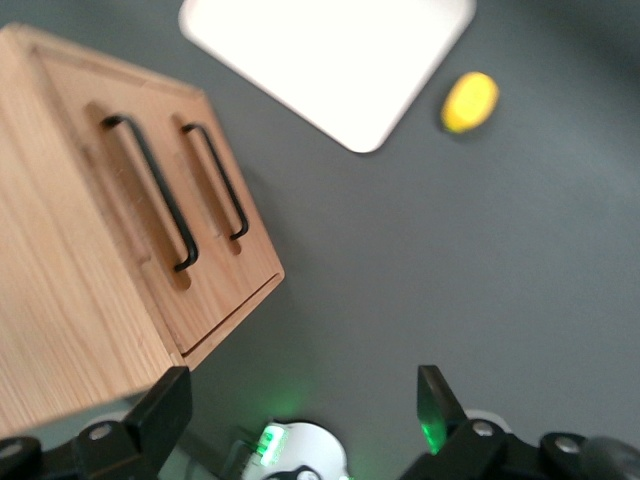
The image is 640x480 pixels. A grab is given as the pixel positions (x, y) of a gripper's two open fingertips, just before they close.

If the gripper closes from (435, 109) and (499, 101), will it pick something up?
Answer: Yes

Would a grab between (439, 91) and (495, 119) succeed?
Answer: Yes

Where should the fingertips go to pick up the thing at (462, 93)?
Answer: [[444, 94], [491, 115]]

